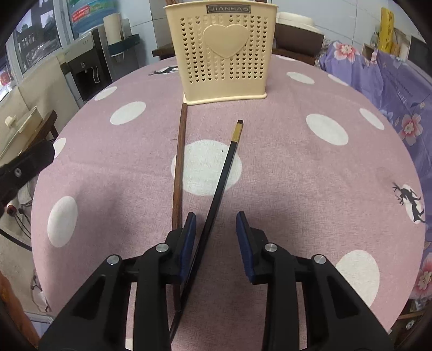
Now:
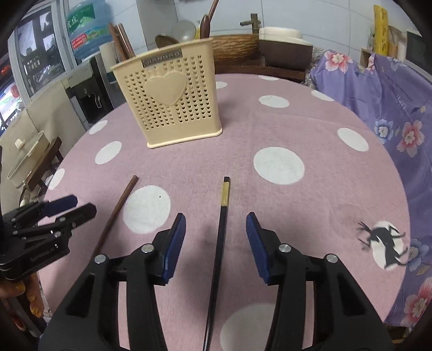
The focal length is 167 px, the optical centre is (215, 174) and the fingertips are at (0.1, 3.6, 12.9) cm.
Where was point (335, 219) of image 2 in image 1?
[379, 177]
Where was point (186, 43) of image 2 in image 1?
[255, 2]
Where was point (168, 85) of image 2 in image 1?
[229, 37]
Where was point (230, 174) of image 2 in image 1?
[292, 132]
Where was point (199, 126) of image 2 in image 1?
[248, 86]
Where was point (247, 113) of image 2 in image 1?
[282, 84]
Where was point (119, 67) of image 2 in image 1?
[177, 6]
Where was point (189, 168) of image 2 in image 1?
[248, 124]
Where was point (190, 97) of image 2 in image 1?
[247, 53]
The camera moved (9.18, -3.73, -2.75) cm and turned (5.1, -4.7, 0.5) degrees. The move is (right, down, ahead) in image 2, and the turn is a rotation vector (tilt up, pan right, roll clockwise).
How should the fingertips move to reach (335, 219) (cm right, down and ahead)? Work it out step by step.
In image 1: (379, 177)
Lens distortion: too large to triangulate
Estimated depth ≈ 14.8 cm
Right of the camera ≈ 13.6 cm
Down from the camera ≈ 5.0 cm
Offset = (right, down, depth) - fingertips = (13.6, 5.0, 14.8) - (0.1, 3.6, 12.9) = (13.5, 1.4, 1.9) cm
Is that point where the fingertips would close? no
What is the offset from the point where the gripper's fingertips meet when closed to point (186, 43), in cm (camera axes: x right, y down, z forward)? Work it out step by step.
In image 1: (255, 2)
Lens distortion: too large to triangulate
Estimated depth ≈ 15.2 cm
Right of the camera ≈ -3.6 cm
Down from the camera ≈ -15.9 cm
Offset = (right, down, depth) - fingertips = (-3.6, -15.9, 15.2) - (0.1, 3.6, 12.9) = (-3.7, -19.5, 2.3) cm
Is that point where the fingertips would close? no
